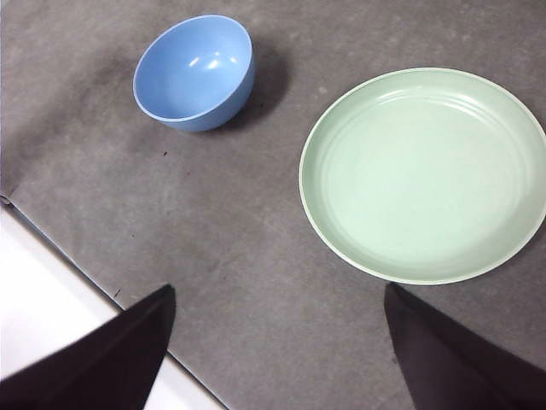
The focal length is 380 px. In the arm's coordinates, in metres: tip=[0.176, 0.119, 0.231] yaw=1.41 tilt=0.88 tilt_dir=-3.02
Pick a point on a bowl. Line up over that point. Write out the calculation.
Bowl: at (194, 74)
Spot straight below the gripper: (362, 357)
Error right in the picture ≈ -0.163 m
Error up in the picture ≈ 0.308 m
Picture right, in the arm's axes = (cos(yaw), sin(yaw)) = (cos(1.41), sin(1.41)) = (0.160, 0.987)
Picture up, in the arm's axes = (-sin(yaw), cos(yaw)) = (-0.987, 0.160)
Move = error right · picture right + error up · picture up = -0.163 · (0.160, 0.987) + 0.308 · (-0.987, 0.160) = (-0.330, -0.112) m
Goal = tip + move = (0.176, 0.119) + (-0.330, -0.112) = (-0.154, 0.007) m
Distance to move = √((-0.330)² + (-0.112)²) = 0.348 m
Lined up already (within 0.02 m)? 0.348 ≥ 0.02, so no
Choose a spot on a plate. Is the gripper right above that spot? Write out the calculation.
Plate: at (423, 164)
Spot straight below the gripper: (362, 357)
Error right in the picture ≈ 0.069 m
Error up in the picture ≈ 0.157 m
Picture right, in the arm's axes = (cos(yaw), sin(yaw)) = (cos(1.41), sin(1.41)) = (0.160, 0.987)
Picture up, in the arm's axes = (-sin(yaw), cos(yaw)) = (-0.987, 0.160)
Move = error right · picture right + error up · picture up = 0.069 · (0.160, 0.987) + 0.157 · (-0.987, 0.160) = (-0.144, 0.093) m
Goal = tip + move = (0.176, 0.119) + (-0.144, 0.093) = (0.032, 0.212) m
Distance to move = √((-0.144)² + 0.093²) = 0.171 m
Lined up (within 0.02 m)? 0.171 ≥ 0.02, so no
